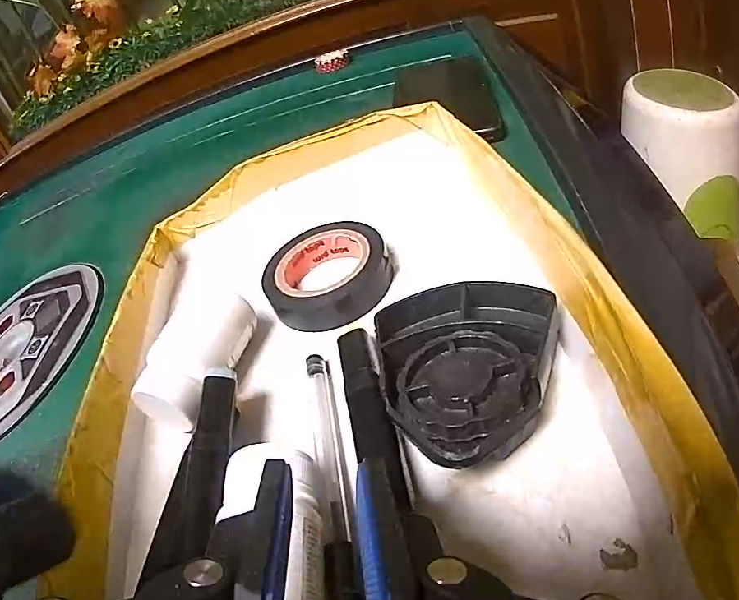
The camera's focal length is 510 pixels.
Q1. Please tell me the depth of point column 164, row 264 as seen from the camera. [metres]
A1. 0.280

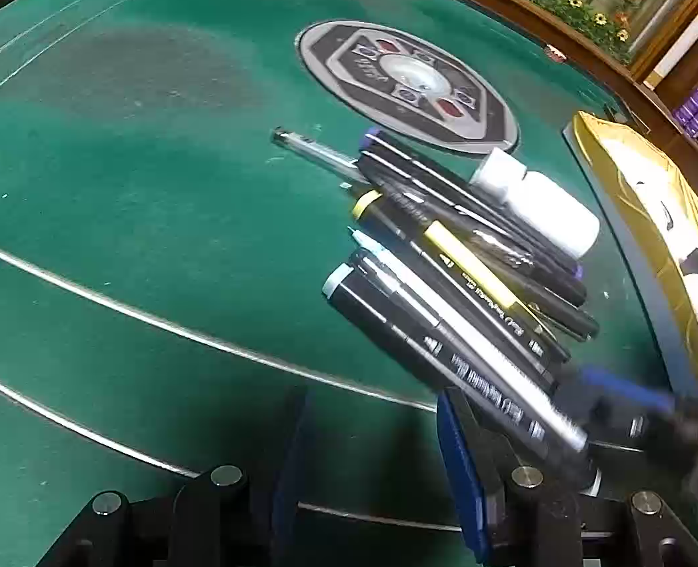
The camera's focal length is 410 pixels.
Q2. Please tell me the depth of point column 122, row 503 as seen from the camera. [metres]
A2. 0.066

